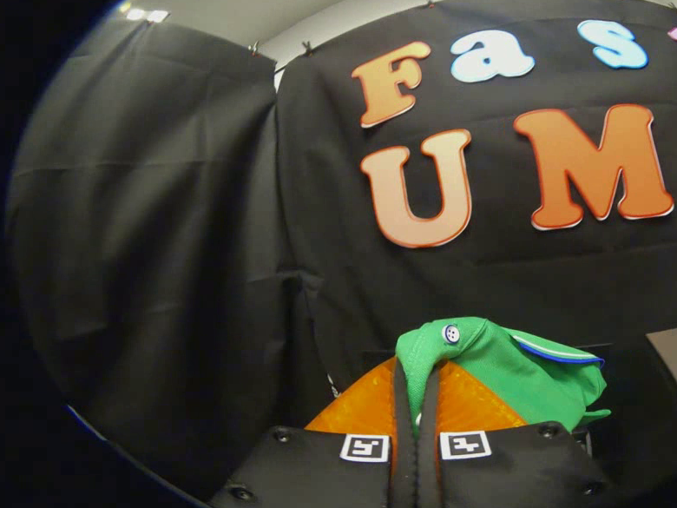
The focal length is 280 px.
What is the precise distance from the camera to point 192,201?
0.883m

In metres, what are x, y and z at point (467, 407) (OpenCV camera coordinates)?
(0.044, 0.068, 0.085)

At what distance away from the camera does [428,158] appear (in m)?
0.755

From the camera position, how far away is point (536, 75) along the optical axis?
0.493 metres

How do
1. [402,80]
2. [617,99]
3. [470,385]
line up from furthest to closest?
1. [402,80]
2. [617,99]
3. [470,385]

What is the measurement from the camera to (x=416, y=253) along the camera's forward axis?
808 millimetres

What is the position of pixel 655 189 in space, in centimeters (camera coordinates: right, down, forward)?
(71.5, -17.2, 32.6)

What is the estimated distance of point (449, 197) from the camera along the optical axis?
0.717m

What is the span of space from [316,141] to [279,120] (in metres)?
0.290

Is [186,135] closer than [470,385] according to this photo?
No

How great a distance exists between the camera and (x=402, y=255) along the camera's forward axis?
84.4cm

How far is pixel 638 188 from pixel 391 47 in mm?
1025

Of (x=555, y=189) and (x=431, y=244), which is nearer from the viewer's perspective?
(x=555, y=189)

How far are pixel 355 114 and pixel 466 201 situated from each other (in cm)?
57.8

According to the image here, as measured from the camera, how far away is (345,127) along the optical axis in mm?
971

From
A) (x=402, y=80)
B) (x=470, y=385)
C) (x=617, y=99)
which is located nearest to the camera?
(x=470, y=385)

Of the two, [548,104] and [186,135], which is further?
[186,135]

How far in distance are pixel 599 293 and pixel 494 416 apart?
0.678 meters

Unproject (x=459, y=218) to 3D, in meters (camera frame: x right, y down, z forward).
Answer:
(0.319, -0.110, 0.703)

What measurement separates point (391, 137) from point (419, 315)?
652 millimetres

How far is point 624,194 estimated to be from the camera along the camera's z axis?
15.41 inches

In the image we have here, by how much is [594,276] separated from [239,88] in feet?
5.033

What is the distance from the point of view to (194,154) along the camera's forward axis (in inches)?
35.02
